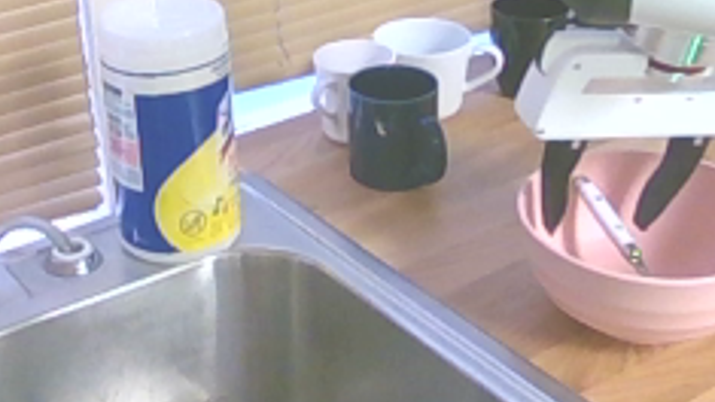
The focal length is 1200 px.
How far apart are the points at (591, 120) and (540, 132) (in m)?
0.040
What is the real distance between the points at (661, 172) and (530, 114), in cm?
15.4
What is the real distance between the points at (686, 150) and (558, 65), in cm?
15.7
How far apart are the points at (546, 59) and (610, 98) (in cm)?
5.9
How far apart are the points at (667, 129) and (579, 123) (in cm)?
7.7
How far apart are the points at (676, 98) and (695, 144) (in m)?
0.060
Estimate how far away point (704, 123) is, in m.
0.895
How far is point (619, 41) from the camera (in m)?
0.853
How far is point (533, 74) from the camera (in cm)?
85.8
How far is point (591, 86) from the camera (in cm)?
85.2
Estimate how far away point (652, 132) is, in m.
0.887
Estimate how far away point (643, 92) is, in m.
0.866
